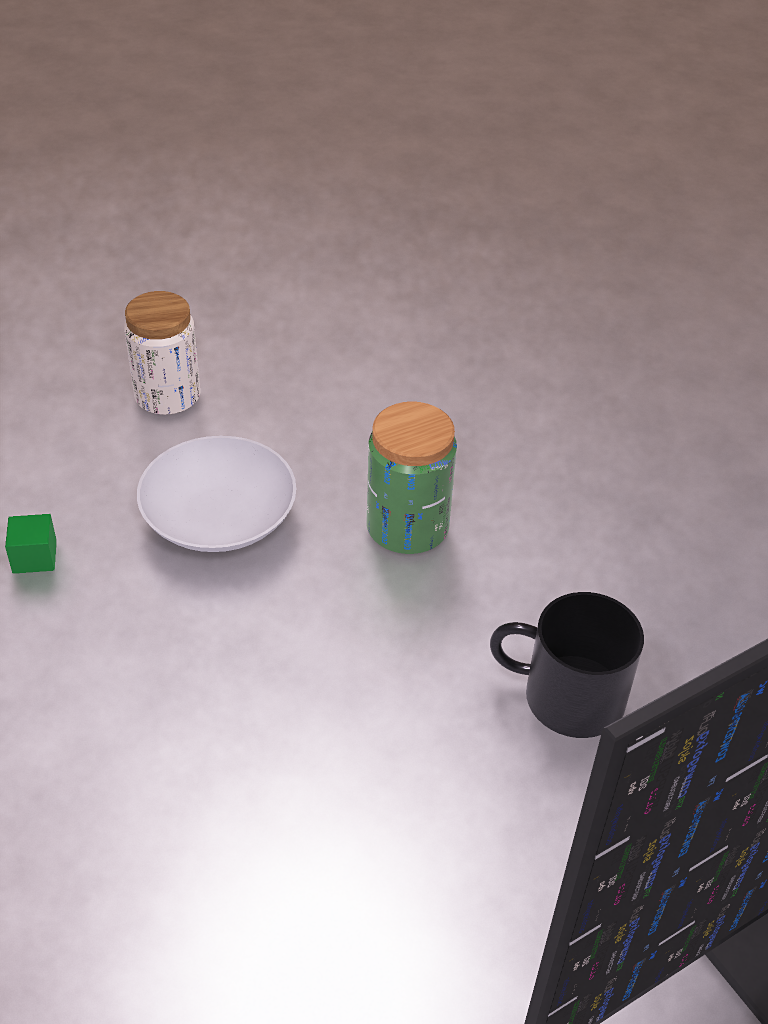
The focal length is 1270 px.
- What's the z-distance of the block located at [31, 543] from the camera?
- About 1.14 m
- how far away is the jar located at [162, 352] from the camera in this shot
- About 1.26 m
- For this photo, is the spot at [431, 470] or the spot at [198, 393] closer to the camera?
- The spot at [431, 470]
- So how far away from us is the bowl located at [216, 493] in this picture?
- About 1.24 m
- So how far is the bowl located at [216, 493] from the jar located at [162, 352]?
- About 0.15 m
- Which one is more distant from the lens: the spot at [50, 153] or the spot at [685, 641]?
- The spot at [50, 153]
